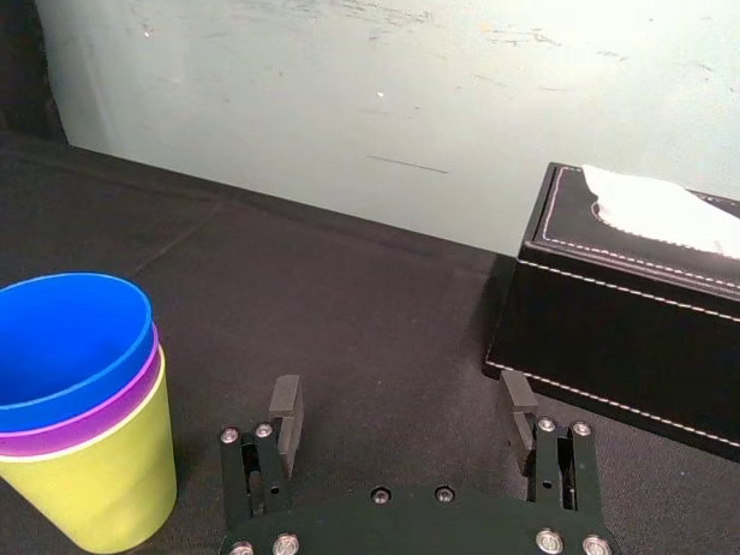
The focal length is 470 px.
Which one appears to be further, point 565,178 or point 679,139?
point 679,139

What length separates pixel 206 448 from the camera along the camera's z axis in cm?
23.5

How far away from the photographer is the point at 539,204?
27.1 centimetres

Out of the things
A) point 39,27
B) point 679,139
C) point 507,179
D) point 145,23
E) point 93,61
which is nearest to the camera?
point 679,139

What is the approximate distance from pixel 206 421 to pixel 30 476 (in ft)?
0.367

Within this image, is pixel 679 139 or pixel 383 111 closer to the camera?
pixel 679 139

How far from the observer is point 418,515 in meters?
0.117

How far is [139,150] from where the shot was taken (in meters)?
0.880

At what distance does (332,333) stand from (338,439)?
8.2cm

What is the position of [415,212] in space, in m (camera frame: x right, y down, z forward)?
(0.068, -0.098, 0.714)

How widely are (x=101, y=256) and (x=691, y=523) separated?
410 mm

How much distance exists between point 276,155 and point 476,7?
1.203 feet

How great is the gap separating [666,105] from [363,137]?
1.231 feet

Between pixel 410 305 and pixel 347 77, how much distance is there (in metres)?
0.430

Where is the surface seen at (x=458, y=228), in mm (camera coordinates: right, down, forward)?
(130, -72, 700)

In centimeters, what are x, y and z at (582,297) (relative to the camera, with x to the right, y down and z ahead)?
(10.6, 1.0, 23.6)

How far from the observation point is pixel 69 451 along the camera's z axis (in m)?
0.137

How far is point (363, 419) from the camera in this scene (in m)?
0.257

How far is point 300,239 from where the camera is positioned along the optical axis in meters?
0.403

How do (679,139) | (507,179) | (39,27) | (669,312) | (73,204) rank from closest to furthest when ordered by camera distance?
(669,312) < (73,204) < (679,139) < (507,179) < (39,27)

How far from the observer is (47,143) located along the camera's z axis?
0.537m

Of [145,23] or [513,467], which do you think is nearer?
[513,467]

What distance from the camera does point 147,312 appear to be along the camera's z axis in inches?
6.28
